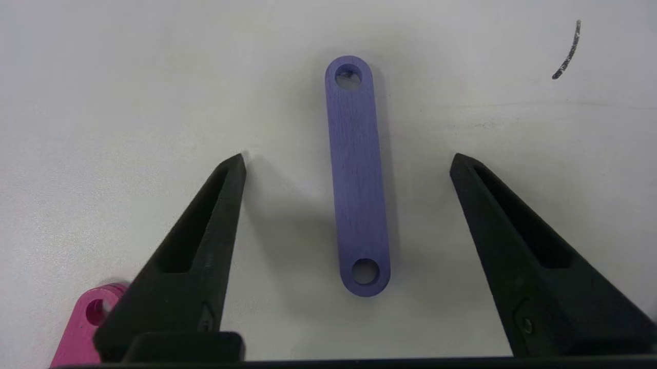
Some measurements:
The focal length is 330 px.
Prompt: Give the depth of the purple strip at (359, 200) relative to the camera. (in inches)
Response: about 4.7 in

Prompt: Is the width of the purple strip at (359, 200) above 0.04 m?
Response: no

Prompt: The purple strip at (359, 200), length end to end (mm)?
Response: about 88 mm

